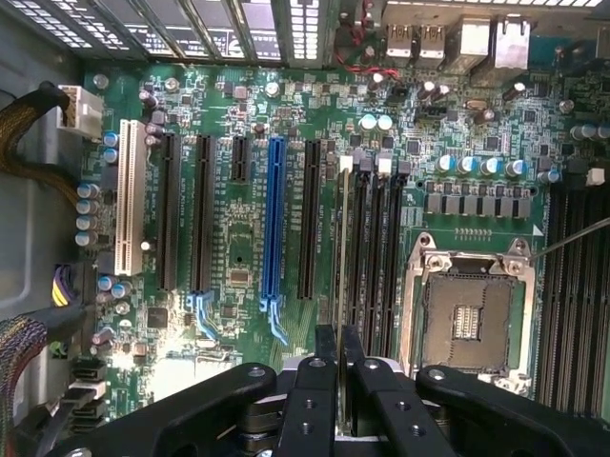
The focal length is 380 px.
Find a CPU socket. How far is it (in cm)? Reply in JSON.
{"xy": [467, 310], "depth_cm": 21.7}
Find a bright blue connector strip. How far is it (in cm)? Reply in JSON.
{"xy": [274, 224], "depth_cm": 20.9}
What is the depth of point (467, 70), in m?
0.206
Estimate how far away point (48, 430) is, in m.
0.189
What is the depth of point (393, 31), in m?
0.194
